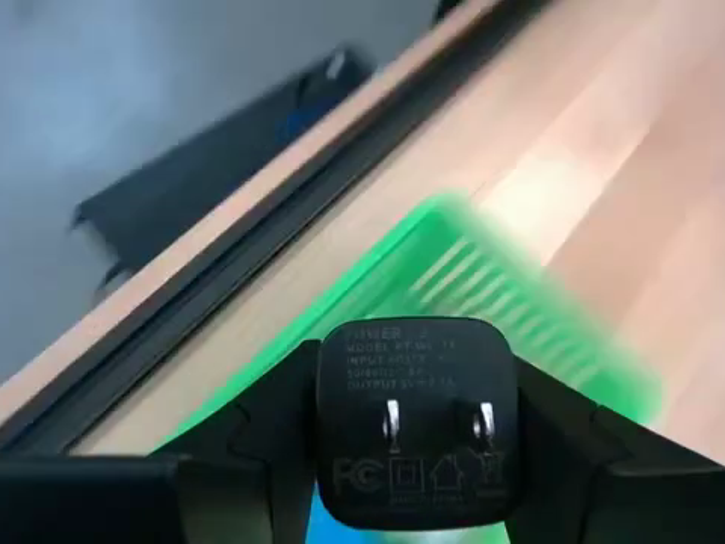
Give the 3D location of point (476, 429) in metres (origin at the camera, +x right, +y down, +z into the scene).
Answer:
(0.016, 0.023, 0.070)

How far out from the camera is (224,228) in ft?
0.679

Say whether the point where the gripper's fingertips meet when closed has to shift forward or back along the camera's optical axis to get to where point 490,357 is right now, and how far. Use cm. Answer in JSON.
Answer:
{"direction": "back", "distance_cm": 3.2}

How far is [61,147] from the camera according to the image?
43.12 inches

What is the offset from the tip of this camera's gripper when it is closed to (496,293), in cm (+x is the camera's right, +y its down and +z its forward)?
(4.5, -1.2, 8.4)

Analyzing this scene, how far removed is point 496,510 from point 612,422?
2.1 cm

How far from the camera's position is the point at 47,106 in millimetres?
1120

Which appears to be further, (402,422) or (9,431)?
(9,431)

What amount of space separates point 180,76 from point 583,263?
1214 mm

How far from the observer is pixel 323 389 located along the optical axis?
76 millimetres

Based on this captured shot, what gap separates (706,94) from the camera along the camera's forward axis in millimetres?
323

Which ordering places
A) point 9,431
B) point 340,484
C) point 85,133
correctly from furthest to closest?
point 85,133, point 9,431, point 340,484

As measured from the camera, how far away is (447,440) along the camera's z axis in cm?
7.2

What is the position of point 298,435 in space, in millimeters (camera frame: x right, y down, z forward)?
(-9, 24, 71)

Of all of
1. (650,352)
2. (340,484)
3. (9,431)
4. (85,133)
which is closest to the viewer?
(340,484)

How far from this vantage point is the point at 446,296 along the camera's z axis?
209mm

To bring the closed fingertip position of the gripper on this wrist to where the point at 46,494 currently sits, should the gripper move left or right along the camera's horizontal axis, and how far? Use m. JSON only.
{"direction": "left", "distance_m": 0.031}

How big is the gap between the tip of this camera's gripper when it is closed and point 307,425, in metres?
0.037

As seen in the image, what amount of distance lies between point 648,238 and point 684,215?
33 millimetres

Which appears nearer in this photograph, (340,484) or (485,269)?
(340,484)

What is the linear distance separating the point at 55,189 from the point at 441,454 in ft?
4.023

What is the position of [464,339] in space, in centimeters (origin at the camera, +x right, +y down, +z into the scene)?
(1.6, 1.1, 7.9)

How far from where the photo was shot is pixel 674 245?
27.7 centimetres

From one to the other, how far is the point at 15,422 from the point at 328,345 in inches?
6.04

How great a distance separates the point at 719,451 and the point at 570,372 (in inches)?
4.65

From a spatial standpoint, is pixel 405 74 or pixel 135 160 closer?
pixel 405 74

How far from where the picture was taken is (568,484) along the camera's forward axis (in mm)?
65
